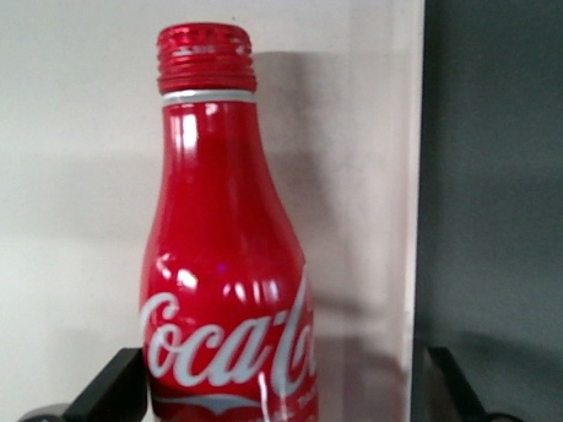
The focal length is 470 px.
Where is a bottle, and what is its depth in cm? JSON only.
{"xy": [226, 297], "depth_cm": 12.4}
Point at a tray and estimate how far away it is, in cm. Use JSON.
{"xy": [41, 10], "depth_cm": 17.9}
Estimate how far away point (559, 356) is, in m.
0.158
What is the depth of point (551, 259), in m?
0.156
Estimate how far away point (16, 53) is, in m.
0.181
